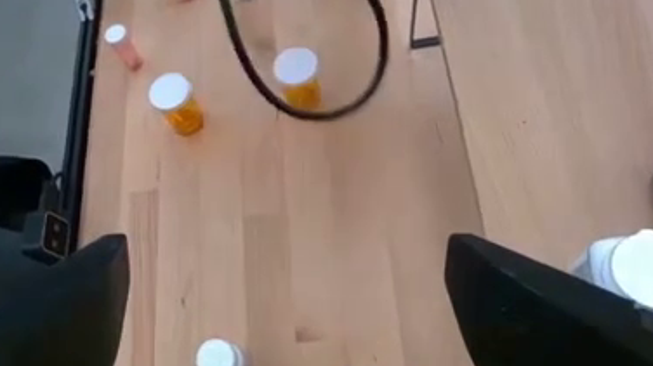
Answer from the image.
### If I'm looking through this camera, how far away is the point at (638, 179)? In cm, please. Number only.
41.3

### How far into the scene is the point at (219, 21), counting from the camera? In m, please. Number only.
0.696

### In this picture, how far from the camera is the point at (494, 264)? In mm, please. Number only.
97

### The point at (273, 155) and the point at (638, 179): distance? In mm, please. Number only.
334

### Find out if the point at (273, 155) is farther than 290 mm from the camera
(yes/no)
Yes

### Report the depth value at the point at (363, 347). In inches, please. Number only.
20.7

